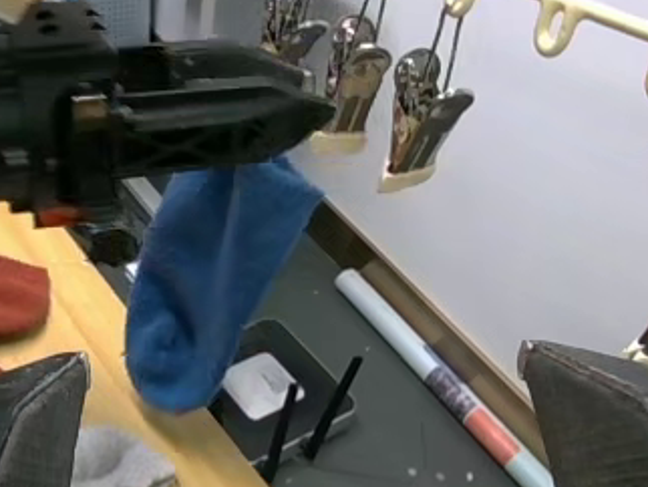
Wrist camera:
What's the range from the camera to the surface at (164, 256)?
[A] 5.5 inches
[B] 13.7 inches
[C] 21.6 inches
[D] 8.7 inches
[B]
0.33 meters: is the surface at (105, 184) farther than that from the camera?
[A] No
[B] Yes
[A]
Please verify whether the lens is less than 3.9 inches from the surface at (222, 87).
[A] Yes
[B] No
[B]
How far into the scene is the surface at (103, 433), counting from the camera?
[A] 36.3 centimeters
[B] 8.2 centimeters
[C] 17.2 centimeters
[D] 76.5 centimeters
[A]
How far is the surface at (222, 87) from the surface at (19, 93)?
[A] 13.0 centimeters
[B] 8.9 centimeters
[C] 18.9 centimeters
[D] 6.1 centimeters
[D]
